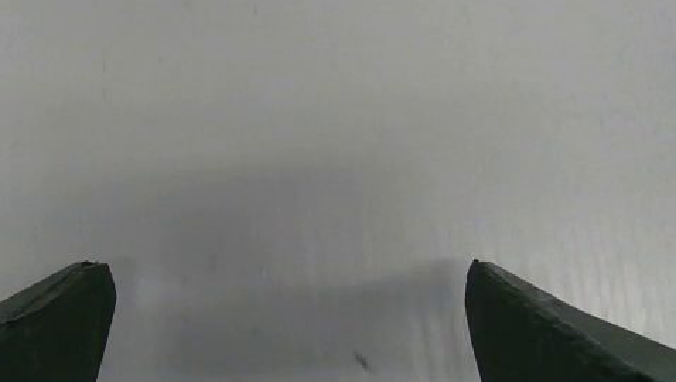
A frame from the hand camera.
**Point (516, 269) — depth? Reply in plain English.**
The distance between the lens and point (516, 269) is 16.5 cm.

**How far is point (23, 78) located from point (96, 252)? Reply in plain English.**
The distance from point (23, 78) to point (96, 252) is 6.1 cm.

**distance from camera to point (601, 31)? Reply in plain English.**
Measured from the camera, point (601, 31) is 17.5 cm away.

